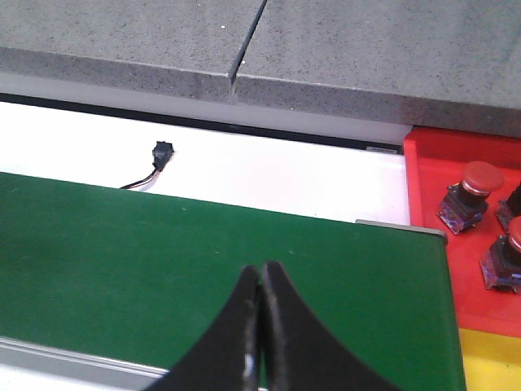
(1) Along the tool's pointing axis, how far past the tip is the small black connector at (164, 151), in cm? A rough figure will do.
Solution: 38 cm
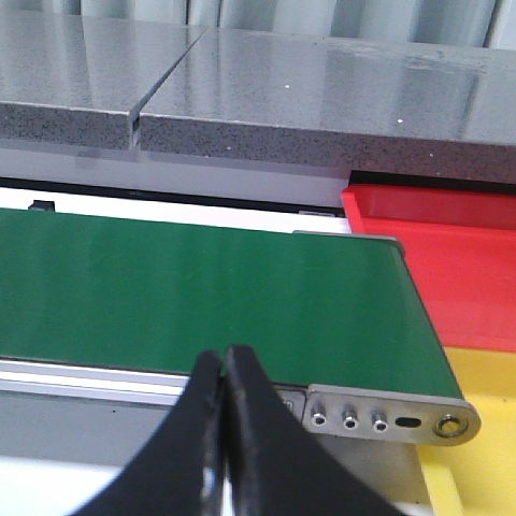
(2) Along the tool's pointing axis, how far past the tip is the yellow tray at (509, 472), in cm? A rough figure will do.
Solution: 14 cm
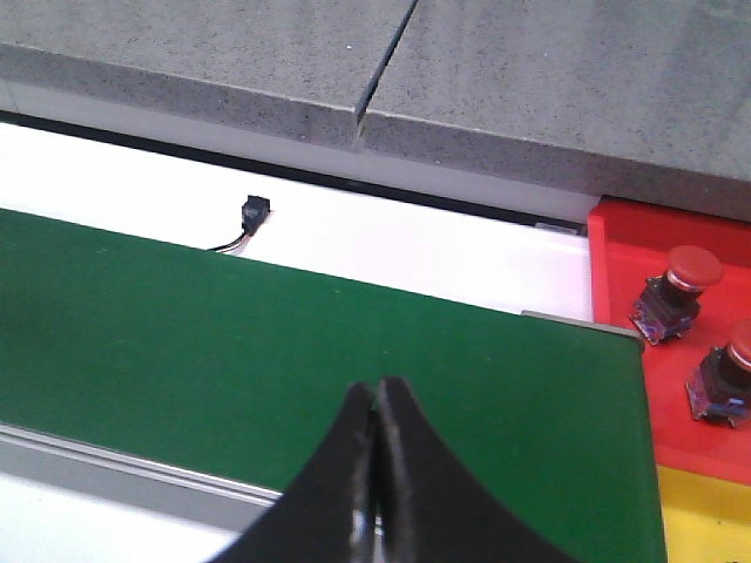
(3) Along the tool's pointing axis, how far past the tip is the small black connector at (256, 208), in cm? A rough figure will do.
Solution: 41 cm
